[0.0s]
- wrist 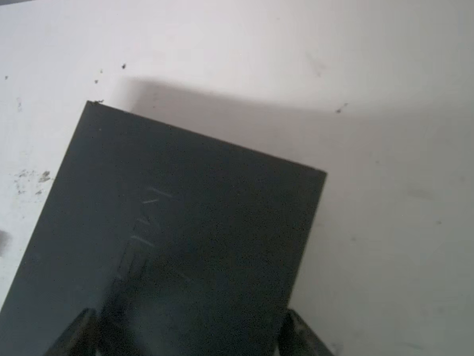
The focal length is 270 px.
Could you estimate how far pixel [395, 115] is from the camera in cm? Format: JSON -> {"answer_cm": 11.7}
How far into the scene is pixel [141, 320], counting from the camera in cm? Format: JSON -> {"answer_cm": 8.6}
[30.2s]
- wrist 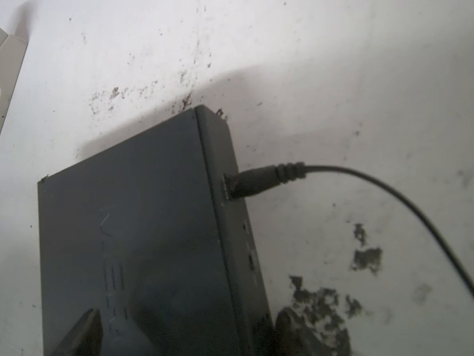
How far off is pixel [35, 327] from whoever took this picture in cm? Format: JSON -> {"answer_cm": 15.1}
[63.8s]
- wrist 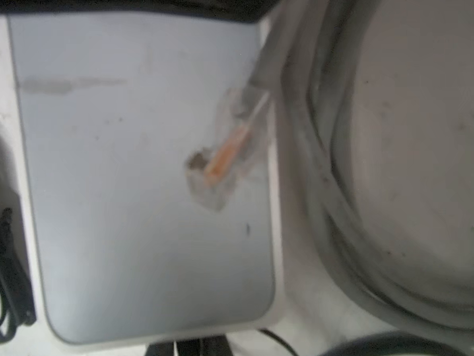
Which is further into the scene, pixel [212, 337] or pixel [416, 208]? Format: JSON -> {"answer": "pixel [416, 208]"}
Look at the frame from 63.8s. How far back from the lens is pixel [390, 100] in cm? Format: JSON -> {"answer_cm": 11.3}
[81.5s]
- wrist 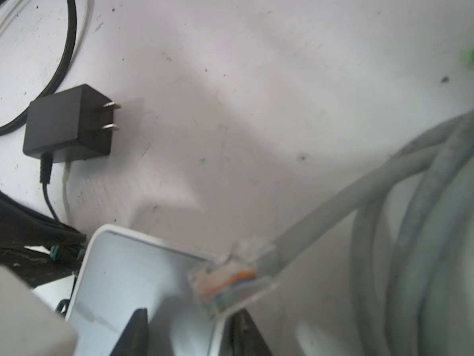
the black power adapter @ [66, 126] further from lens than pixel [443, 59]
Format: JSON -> {"answer": true}
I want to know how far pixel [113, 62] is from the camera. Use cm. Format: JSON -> {"answer_cm": 17.7}
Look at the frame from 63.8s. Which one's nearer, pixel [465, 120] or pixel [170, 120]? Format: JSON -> {"answer": "pixel [170, 120]"}
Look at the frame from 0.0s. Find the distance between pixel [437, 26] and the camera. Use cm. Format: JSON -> {"answer_cm": 12.2}
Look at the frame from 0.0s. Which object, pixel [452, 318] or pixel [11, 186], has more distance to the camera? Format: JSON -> {"answer": "pixel [11, 186]"}
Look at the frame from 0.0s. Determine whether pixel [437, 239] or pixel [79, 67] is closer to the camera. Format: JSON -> {"answer": "pixel [437, 239]"}
